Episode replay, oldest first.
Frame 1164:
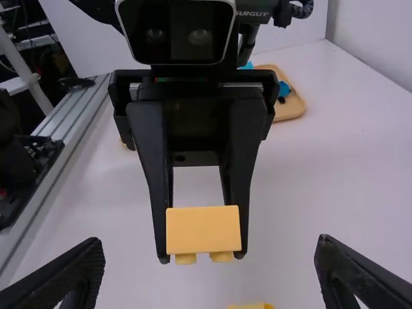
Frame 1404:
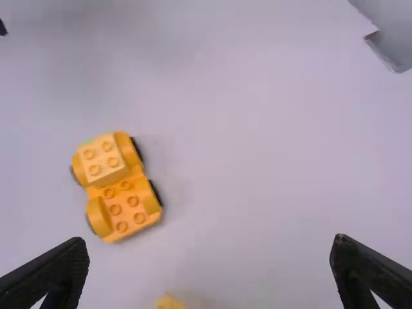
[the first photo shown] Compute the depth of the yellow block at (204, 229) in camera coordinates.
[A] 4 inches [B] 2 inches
A
